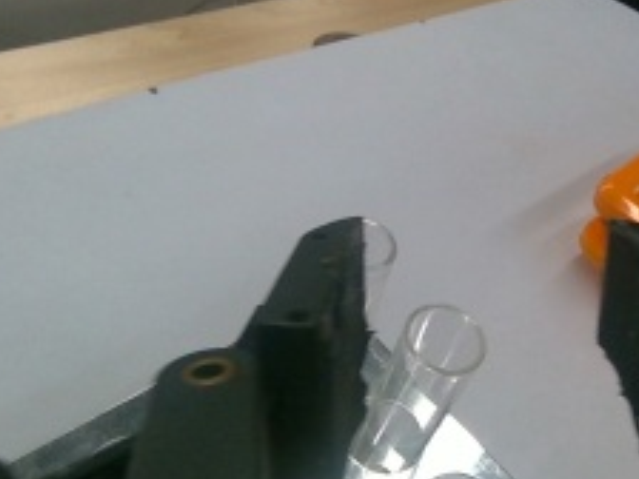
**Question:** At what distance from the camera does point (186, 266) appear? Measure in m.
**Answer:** Approximately 0.260 meters.

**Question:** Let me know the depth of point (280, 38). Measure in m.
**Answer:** Maybe 0.441 meters.

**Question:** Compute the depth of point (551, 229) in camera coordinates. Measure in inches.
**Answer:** Maybe 11.5 inches.

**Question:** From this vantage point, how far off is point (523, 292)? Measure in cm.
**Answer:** Somewhere near 26.2 centimeters.

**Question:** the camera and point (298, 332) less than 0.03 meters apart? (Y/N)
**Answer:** N

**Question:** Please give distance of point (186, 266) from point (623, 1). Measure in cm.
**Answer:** Looks like 114.6 centimeters.

